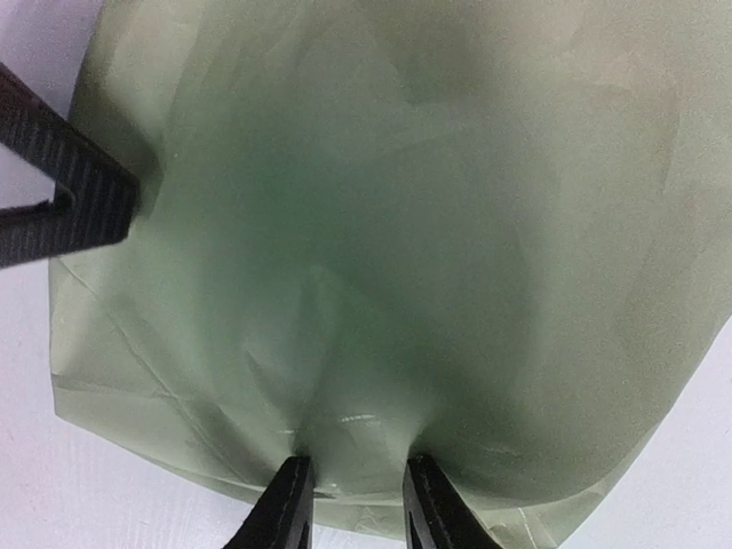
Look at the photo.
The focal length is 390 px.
1. Point (547, 528) — depth?
0.100 metres
2. I'd like the distance from the camera to point (102, 284).
0.097 metres
3. Looking at this photo, what's the depth of point (657, 159)?
0.085 metres
4. What's the camera's distance to point (44, 168)?
0.064 metres
5. Depth estimate for point (551, 427), please.
0.095 metres
6. Point (326, 488) — depth?
0.098 metres
7. How far away from the viewer does point (397, 136) sit?
0.088 metres
